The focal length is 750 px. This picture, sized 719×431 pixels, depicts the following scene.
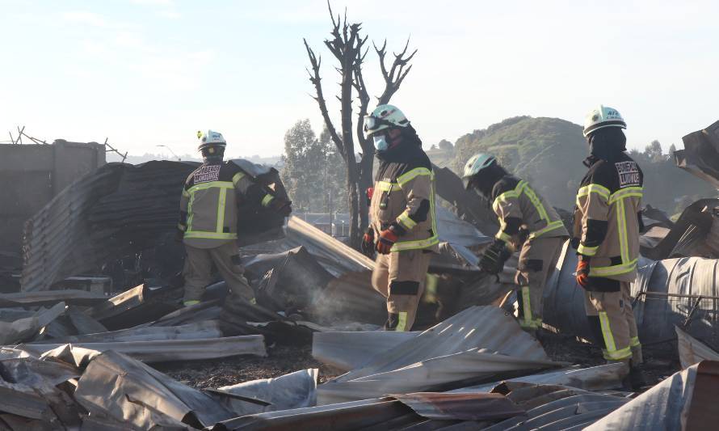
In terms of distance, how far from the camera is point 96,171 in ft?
27.5

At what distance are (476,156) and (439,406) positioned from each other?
3.90m

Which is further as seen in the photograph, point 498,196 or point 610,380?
point 498,196

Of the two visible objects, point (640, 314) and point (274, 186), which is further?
point (274, 186)

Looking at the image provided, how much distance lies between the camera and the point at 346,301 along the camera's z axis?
24.3ft

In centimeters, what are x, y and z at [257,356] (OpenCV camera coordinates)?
(-80, 111, 591)

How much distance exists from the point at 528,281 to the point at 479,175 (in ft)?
3.38

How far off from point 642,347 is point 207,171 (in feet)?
13.8

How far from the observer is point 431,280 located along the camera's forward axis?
716 centimetres

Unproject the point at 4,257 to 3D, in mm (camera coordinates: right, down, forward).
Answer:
(-4555, 539, 9641)

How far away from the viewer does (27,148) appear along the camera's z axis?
401 inches

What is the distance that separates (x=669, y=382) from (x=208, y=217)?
5.33 m

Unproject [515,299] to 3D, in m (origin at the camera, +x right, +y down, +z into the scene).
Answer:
(1.51, 0.81, 7.29)

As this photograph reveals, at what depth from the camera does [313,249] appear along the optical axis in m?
9.73

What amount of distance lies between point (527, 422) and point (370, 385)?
47.9 inches

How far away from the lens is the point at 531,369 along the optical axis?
466cm

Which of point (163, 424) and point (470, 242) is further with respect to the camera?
point (470, 242)

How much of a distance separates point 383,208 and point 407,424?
3391 millimetres

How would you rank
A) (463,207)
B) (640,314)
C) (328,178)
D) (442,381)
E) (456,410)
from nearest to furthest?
(456,410)
(442,381)
(640,314)
(463,207)
(328,178)

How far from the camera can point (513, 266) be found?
26.1 feet

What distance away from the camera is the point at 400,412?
9.91 ft

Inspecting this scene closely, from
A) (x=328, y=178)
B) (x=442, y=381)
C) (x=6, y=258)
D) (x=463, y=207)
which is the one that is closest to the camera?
(x=442, y=381)

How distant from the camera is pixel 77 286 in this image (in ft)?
29.4
